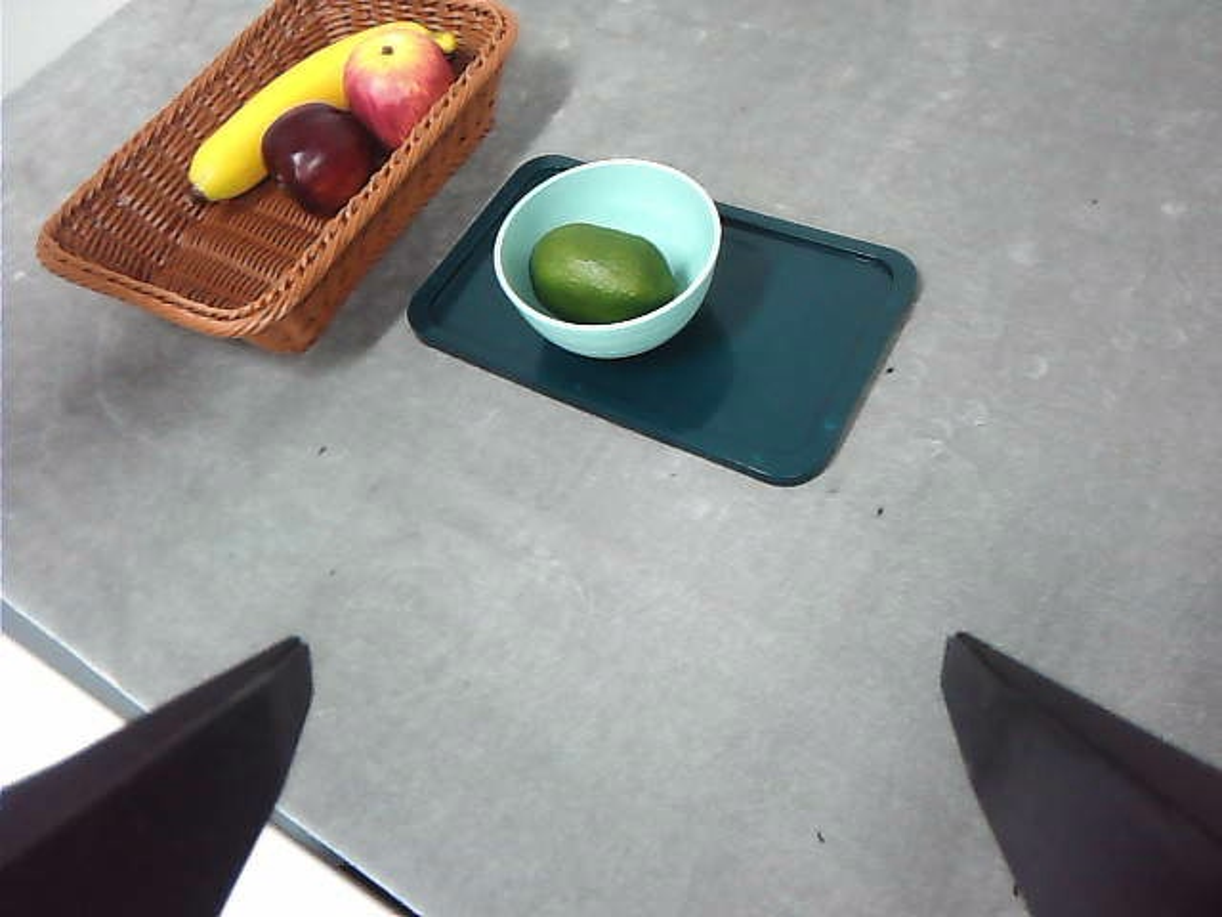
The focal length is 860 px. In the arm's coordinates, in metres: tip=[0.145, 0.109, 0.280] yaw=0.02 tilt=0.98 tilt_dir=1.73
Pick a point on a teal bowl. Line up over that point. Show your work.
Teal bowl: at (631, 195)
Where the gripper would land: (754, 903)
Offset right in the image ≈ -0.038 m
Offset up in the image ≈ 0.348 m
Image right, in the arm's axes = (cos(yaw), sin(yaw)) = (cos(0.02), sin(0.02)) = (1.000, 0.020)
Image up, in the arm's axes = (-sin(yaw), cos(yaw)) = (-0.020, 1.000)
Move = offset right × image right + offset up × image up = -0.038 × (1.000, 0.020) + 0.348 × (-0.020, 1.000) = (-0.045, 0.347) m
Goal = tip + move = (0.145, 0.109) + (-0.045, 0.347) = (0.100, 0.456) m
Distance to move = √((-0.045)² + 0.347²) = 0.350 m
Lined up already (within 0.02 m)? 0.350 ≥ 0.02, so no
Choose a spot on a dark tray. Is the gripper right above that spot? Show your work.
Dark tray: at (757, 390)
Where the gripper would land: (754, 903)
Offset right in the image ≈ 0.021 m
Offset up in the image ≈ 0.240 m
Image right, in the arm's axes = (cos(yaw), sin(yaw)) = (cos(0.02), sin(0.02)) = (1.000, 0.020)
Image up, in the arm's axes = (-sin(yaw), cos(yaw)) = (-0.020, 1.000)
Move = offset right × image right + offset up × image up = 0.021 × (1.000, 0.020) + 0.240 × (-0.020, 1.000) = (0.016, 0.240) m
Goal = tip + move = (0.145, 0.109) + (0.016, 0.240) = (0.161, 0.349) m
Distance to move = √(0.016² + 0.240²) = 0.241 m
Lined up (within 0.02 m)? 0.241 ≥ 0.02, so no
